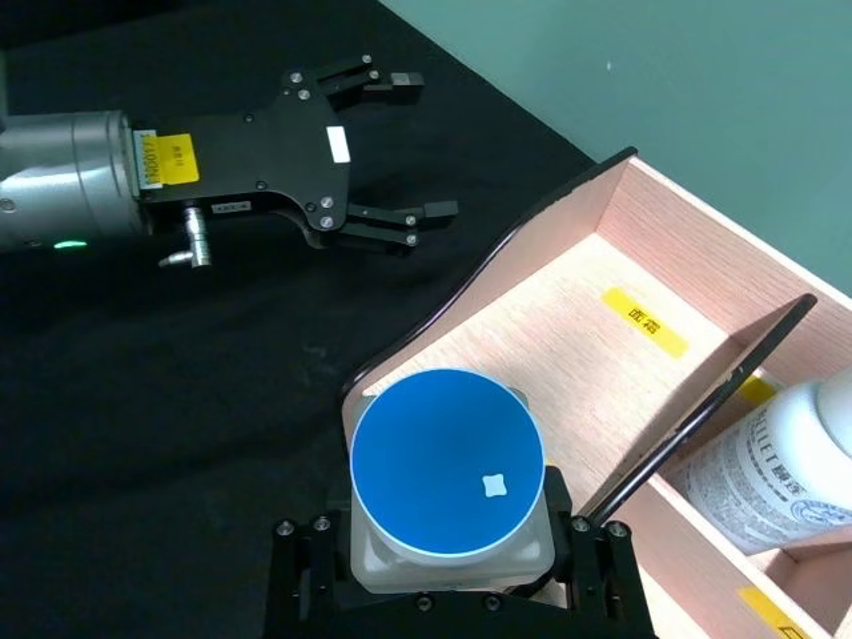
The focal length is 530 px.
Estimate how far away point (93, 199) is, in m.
0.22
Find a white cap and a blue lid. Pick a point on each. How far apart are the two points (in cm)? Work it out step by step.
White cap: pixel (835, 392), depth: about 15.4 cm
Blue lid: pixel (447, 451), depth: about 12.6 cm
Gap in the image plane: about 11.7 cm
Depth gap = 15.4 - 12.6 = 2.8 cm
Straight-line distance = sqrt(gap in the image plane^2 + depth gap^2) = sqrt(11.7^2 + 2.8^2) = 12.0 cm
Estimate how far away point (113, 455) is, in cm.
30.1
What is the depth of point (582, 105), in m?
0.48
